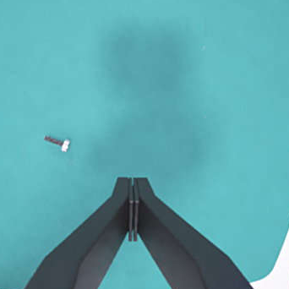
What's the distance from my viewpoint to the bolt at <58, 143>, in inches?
6.3 inches
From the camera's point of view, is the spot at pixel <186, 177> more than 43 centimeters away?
no
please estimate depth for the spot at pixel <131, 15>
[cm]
14.8 centimeters
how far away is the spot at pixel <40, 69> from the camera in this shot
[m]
0.151 meters
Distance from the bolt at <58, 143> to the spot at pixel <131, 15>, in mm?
111 millimeters
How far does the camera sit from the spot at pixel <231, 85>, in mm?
168 millimeters
